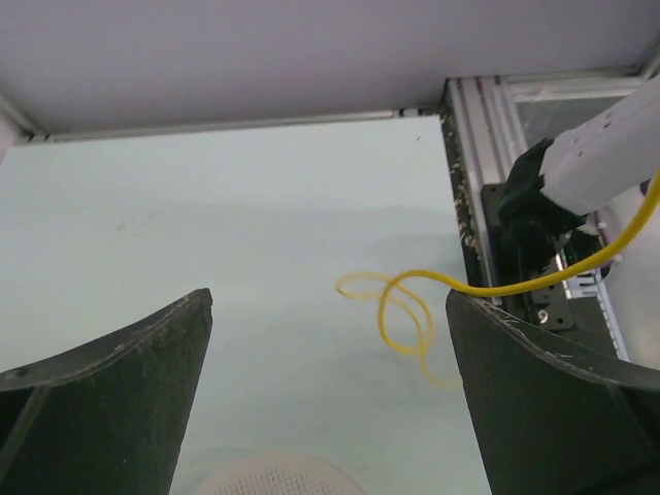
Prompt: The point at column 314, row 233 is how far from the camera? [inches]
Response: The camera is 21.1 in from the point at column 314, row 233.

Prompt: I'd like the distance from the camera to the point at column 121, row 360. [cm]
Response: The point at column 121, row 360 sits about 8.7 cm away.

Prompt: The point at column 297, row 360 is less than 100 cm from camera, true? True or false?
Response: true

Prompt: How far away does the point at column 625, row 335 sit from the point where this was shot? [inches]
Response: 17.2 in.

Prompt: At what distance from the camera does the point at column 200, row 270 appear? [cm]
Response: Somewhere near 52.3 cm.

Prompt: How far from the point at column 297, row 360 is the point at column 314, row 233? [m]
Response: Estimated: 0.167 m.

